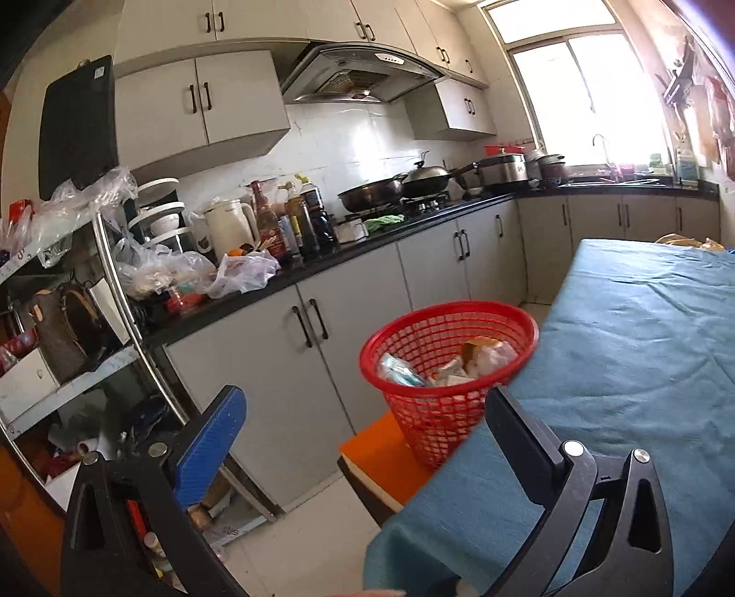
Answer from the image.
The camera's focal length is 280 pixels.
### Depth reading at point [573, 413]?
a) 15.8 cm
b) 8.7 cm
a

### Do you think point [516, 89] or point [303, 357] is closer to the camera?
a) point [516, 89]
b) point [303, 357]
b

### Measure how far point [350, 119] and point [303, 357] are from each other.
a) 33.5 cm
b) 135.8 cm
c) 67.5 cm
b

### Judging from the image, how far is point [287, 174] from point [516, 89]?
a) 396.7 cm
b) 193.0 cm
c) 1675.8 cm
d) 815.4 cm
b

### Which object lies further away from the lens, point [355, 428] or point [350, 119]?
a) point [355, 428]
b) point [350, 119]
b

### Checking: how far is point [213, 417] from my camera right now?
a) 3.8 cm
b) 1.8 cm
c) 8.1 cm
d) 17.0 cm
c

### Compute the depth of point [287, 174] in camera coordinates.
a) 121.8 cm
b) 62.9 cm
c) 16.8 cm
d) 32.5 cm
a

